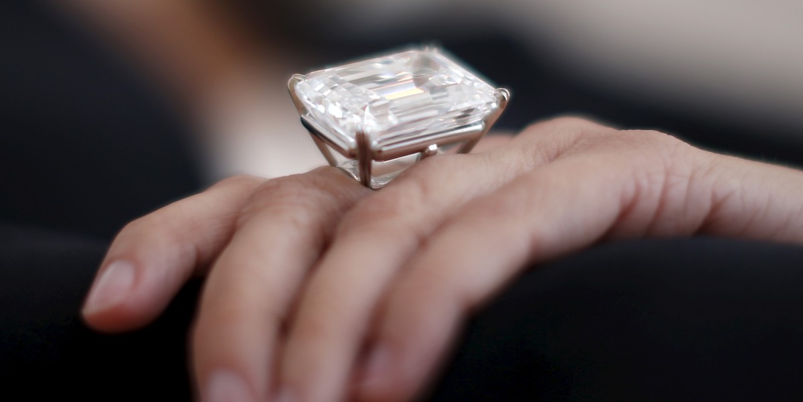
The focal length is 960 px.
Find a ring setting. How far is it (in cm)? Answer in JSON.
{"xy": [395, 112], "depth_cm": 13.5}
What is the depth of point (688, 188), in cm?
12.9
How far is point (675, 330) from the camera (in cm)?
11.0
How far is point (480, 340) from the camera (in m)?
0.110
